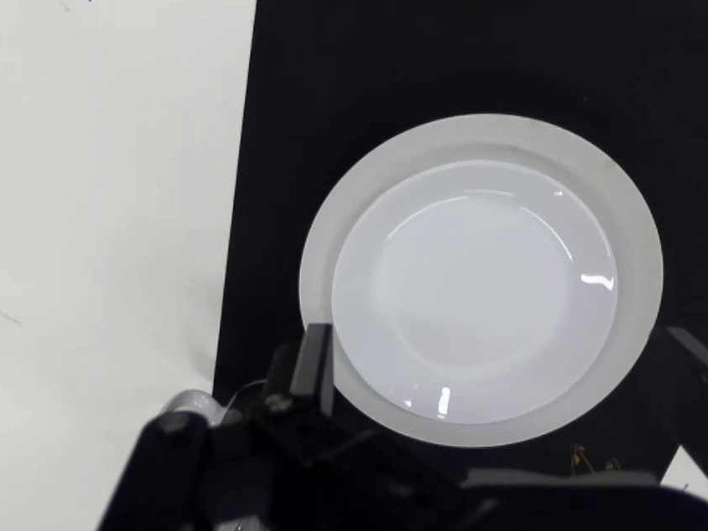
(1) How far apart are the spot at column 53, row 36 and the spot at column 114, row 379 in real space, point to point in mm? Use a full sentence.
Solution: Measured in 3D, the distance from the spot at column 53, row 36 to the spot at column 114, row 379 is 255 mm.
(2) Let me check the distance from the spot at column 44, row 345 to the spot at column 12, row 434. Give it in mm. Use a full sentence.
Solution: The Euclidean distance from the spot at column 44, row 345 to the spot at column 12, row 434 measures 101 mm.
(3) how far away is the spot at column 543, row 344 from the camera in this shot
Give it in mm. Use a full sentence.
Solution: The distance from the camera to the spot at column 543, row 344 is 401 mm.
(4) Which of these two is further from the camera: the spot at column 44, row 345, the spot at column 53, row 36? Use a full sentence.
Solution: When the spot at column 44, row 345 and the spot at column 53, row 36 are compared by camera distance, the farther is the spot at column 44, row 345.
(5) Find the distance between the spot at column 582, row 186 and the camera. Give it in mm. Use a full sentence.
Solution: The spot at column 582, row 186 appears at a camera distance of 355 mm.
